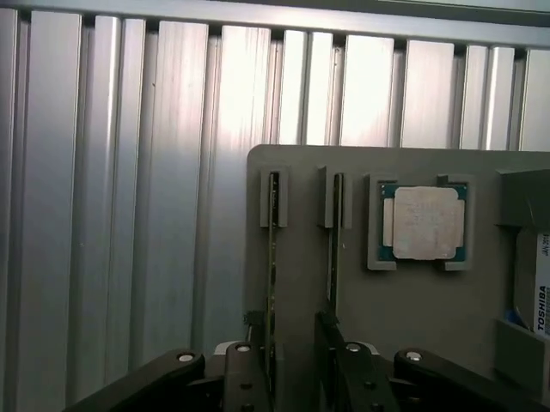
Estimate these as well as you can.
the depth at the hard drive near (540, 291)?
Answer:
about 18.8 cm
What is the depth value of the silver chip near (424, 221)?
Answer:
about 19.9 cm
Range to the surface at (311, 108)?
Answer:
about 21.6 cm
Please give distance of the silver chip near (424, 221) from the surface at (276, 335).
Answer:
about 11.3 cm
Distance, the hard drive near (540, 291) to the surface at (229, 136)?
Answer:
about 20.2 cm
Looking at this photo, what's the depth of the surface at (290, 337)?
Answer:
about 21.1 cm
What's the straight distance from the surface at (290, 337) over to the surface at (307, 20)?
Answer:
about 20.2 cm
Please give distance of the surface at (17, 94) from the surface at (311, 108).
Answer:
about 18.6 cm
